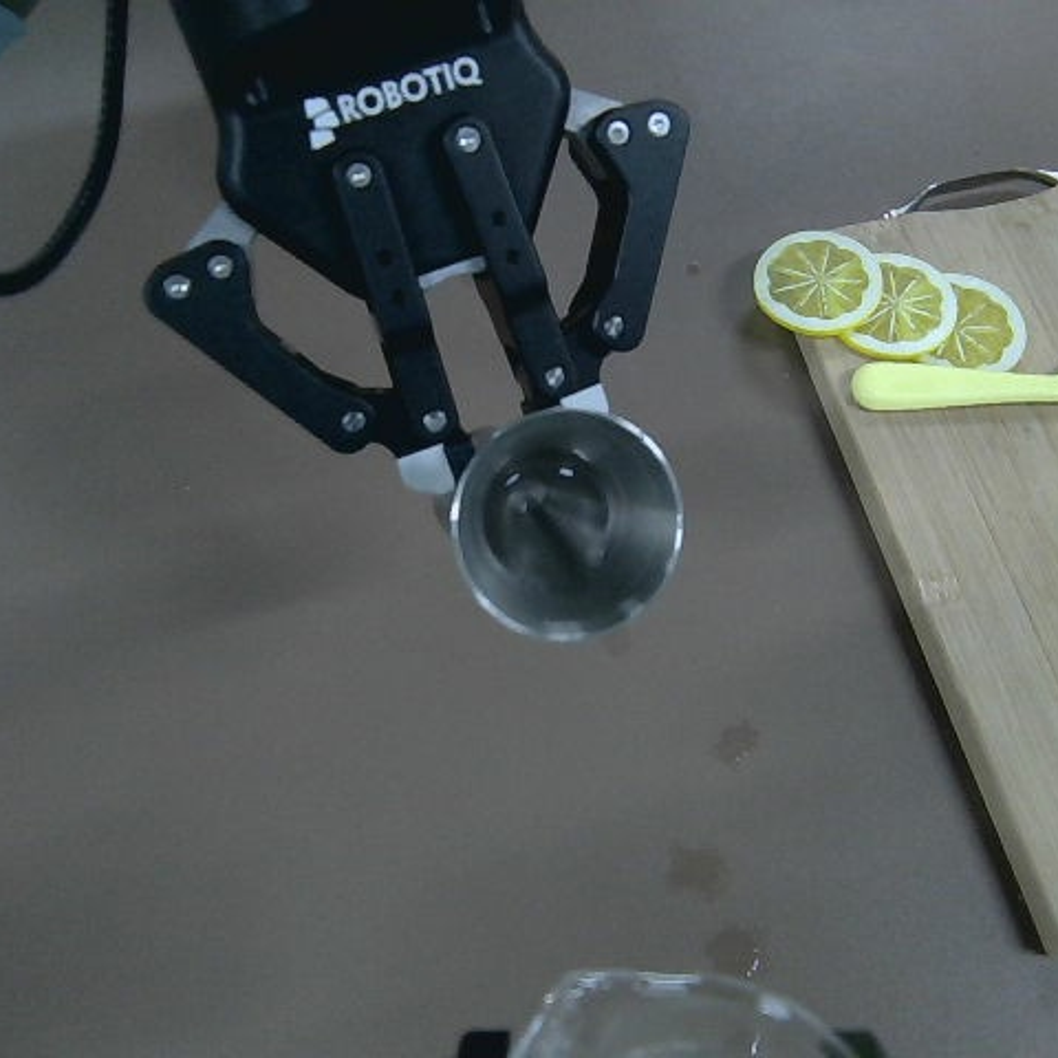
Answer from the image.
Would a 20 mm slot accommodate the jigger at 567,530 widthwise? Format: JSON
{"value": false}
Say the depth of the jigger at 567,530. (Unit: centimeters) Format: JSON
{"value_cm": 24.1}
